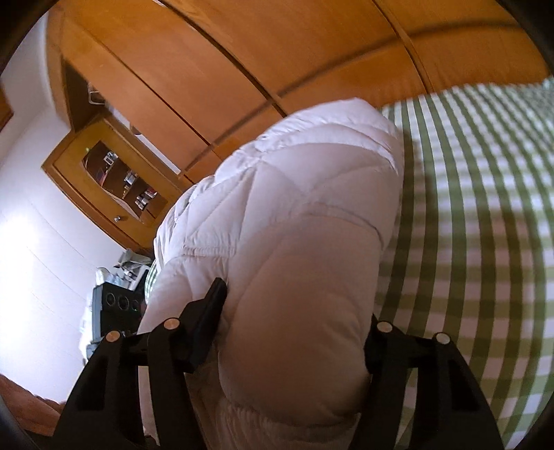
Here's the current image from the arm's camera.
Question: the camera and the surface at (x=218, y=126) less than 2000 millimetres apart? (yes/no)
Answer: yes

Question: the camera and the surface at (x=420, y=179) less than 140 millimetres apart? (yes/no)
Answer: no

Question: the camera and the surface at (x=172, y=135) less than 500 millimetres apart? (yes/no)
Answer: no

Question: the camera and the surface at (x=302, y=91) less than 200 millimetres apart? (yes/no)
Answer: no

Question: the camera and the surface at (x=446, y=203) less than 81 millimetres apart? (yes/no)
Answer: no

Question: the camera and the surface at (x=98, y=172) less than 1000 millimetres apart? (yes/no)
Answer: no

